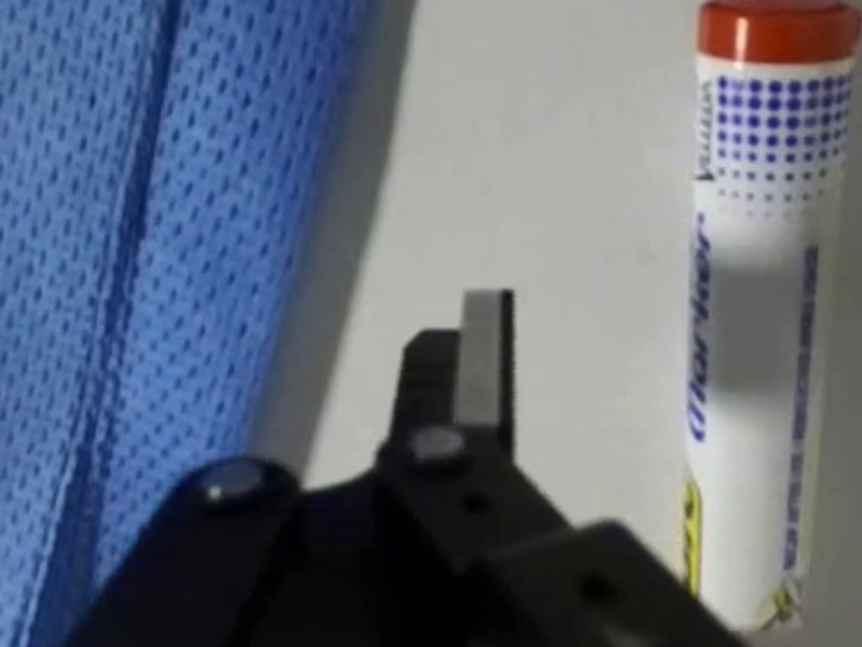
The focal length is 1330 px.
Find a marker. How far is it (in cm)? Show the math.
Pixel: (774, 35)
Edge pixels: (688, 307), (825, 311)
Span in pixels = √((825 − 688)² + (311 − 307)²) = 137 px
True span ≈ 1.8 cm
Depth = focal length × true span ÷ span in pixels = 1330 × 1.8 ÷ 137 = 17.5 cm
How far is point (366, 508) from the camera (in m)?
0.121
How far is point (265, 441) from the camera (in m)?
0.216
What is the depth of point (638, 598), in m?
0.094
